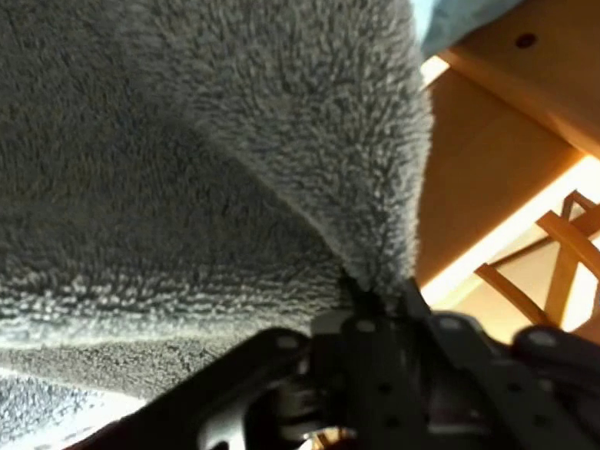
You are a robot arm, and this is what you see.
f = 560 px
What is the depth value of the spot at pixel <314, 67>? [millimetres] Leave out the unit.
142
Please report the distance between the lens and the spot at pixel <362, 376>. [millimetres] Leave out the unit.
101
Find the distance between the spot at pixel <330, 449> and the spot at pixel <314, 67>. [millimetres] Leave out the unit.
91
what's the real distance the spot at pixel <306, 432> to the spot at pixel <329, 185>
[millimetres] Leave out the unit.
60
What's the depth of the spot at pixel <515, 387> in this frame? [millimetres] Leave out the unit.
99
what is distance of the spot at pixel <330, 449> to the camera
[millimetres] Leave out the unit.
93
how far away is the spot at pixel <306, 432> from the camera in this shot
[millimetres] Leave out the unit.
123
